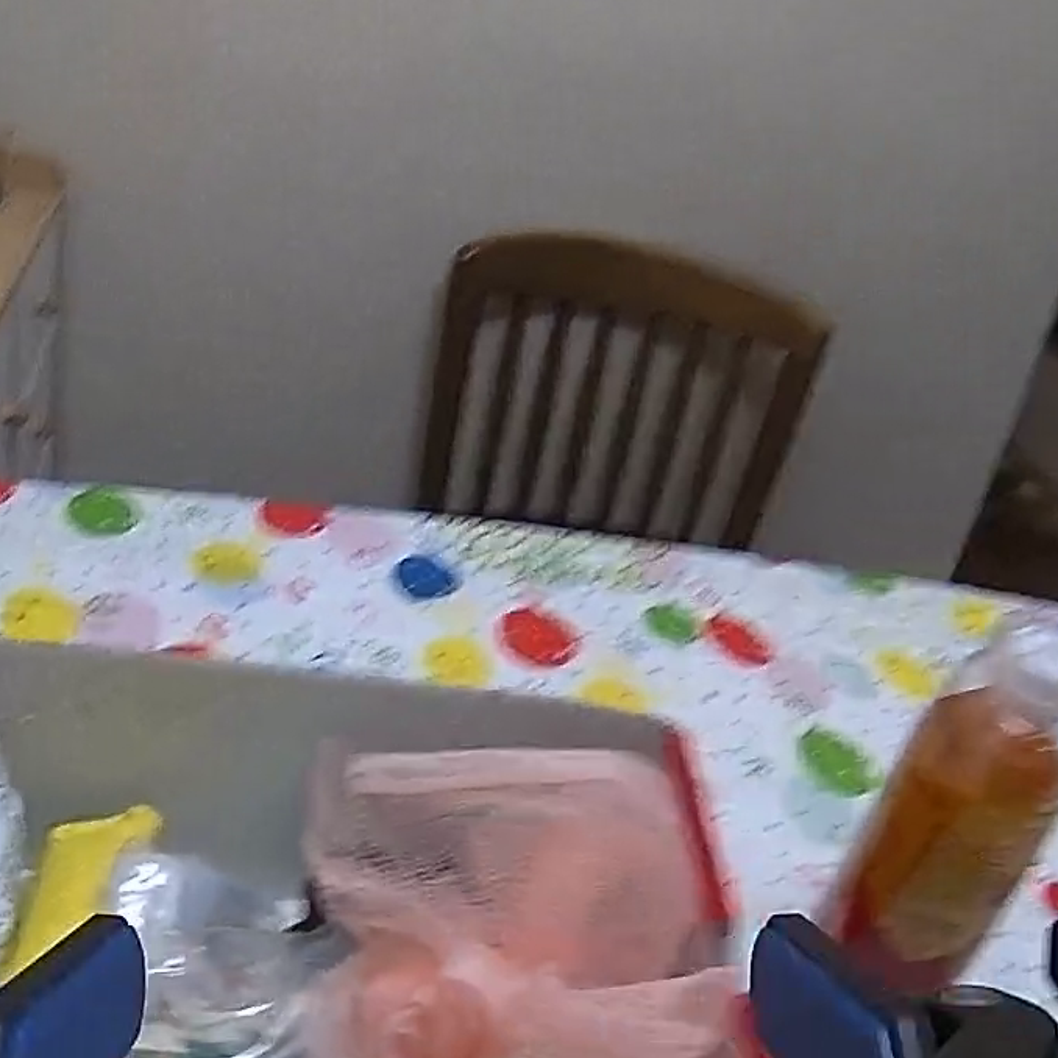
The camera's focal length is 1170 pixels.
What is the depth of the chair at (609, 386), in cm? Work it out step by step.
Actual size ≈ 43.3 cm
Edge pixels: (433, 363), (804, 413)
Size in pixels = √((804 - 433)² + (413 - 363)²) = 374 px
Distance from the camera = focal length × actual size / size in pixels = 1170 × 43.3 / 374 = 135.5 cm
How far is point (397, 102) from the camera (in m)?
1.13
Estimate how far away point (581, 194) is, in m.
1.22
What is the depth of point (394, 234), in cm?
121.4
